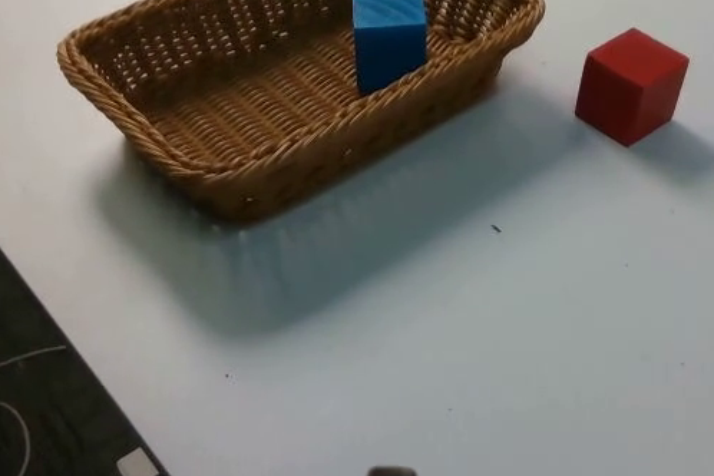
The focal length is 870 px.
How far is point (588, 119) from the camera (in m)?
0.619
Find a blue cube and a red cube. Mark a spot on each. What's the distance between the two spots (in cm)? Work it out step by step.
Blue cube: pixel (390, 13), depth ≈ 59.9 cm
Red cube: pixel (631, 83), depth ≈ 57.3 cm
Offset in the image plane ≈ 16.6 cm
Depth offset = 59.9 - 57.3 = 2.6 cm
Total distance = √(offset in the image plane² + depth offset²) = √(16.6² + 2.6²) = 16.8 cm
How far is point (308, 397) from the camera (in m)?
0.466
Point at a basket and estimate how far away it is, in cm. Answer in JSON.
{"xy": [221, 73], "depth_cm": 65.2}
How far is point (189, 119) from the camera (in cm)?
61.6
